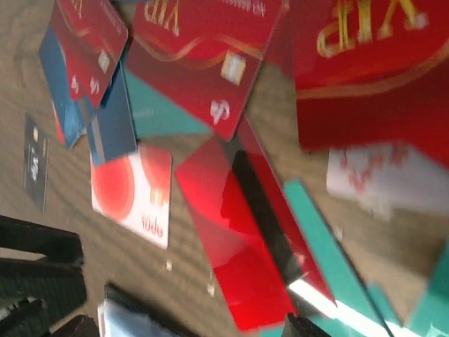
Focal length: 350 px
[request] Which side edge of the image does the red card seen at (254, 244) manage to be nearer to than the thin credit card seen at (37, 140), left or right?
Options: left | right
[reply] right
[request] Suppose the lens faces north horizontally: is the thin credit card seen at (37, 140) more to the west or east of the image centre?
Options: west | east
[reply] west
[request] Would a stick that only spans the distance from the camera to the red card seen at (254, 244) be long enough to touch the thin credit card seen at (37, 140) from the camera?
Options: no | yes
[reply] no
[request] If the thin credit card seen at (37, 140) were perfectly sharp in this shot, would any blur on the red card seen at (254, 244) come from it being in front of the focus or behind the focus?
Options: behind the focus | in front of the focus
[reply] in front of the focus
